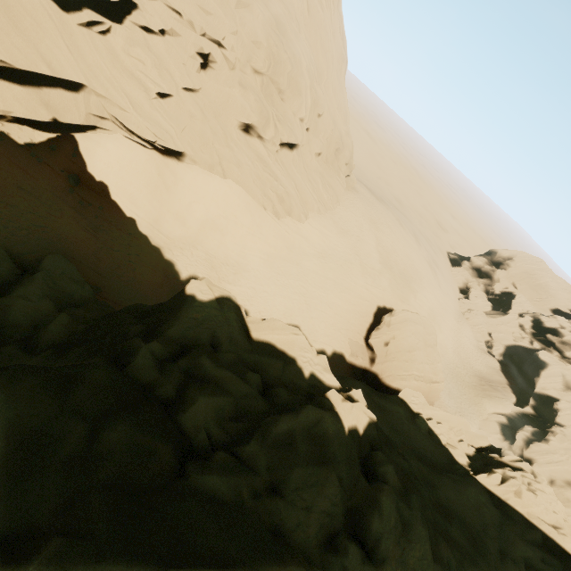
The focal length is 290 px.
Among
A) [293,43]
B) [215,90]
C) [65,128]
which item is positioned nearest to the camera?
[65,128]

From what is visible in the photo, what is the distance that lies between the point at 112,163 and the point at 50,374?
18918 millimetres

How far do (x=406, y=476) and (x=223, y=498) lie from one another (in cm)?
663

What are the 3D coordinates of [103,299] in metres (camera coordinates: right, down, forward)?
(-10.07, 0.77, 15.84)

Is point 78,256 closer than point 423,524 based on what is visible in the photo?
No

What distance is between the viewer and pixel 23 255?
13820 millimetres

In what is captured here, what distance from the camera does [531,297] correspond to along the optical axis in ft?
209

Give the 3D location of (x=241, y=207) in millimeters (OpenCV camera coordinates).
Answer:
(-3935, -6956, 25438)

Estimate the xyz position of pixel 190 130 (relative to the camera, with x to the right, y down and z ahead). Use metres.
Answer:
(-7.10, -11.56, 21.33)

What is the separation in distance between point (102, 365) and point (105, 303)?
29.1ft

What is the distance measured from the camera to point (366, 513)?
21.0 feet

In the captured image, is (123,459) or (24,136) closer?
(123,459)

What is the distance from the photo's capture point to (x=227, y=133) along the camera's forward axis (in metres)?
23.5

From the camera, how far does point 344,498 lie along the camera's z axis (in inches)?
255

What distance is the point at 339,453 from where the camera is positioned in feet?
21.8

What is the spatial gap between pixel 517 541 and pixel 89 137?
3158cm

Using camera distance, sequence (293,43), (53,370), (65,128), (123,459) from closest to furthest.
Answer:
1. (123,459)
2. (53,370)
3. (65,128)
4. (293,43)

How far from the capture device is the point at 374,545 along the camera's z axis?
237 inches

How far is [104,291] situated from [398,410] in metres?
18.2

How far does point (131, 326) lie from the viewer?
8352mm

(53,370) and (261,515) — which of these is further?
(261,515)

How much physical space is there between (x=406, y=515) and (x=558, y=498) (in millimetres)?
35502

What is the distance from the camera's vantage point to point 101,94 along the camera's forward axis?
1689 centimetres
